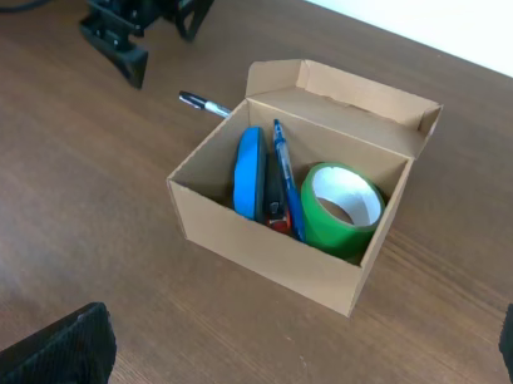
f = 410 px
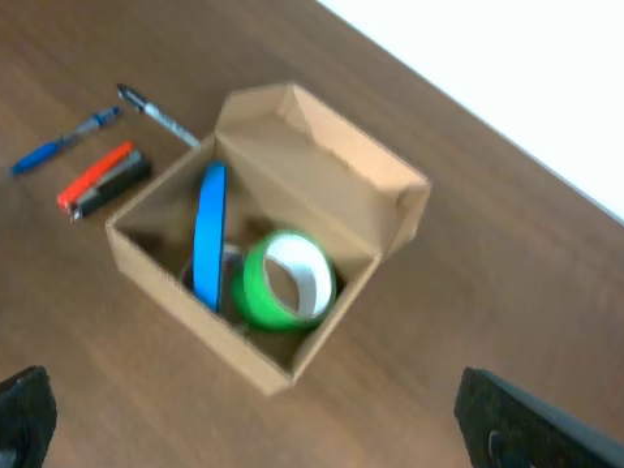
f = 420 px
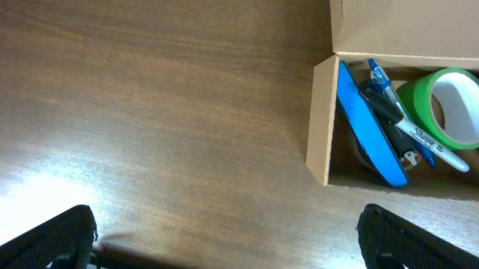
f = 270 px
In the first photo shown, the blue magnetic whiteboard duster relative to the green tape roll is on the left.
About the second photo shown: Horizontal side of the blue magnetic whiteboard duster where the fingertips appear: right
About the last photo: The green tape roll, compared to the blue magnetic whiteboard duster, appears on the right side in the image.
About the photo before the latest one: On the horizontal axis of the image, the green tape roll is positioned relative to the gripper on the right.
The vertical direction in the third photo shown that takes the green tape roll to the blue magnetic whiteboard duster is down.
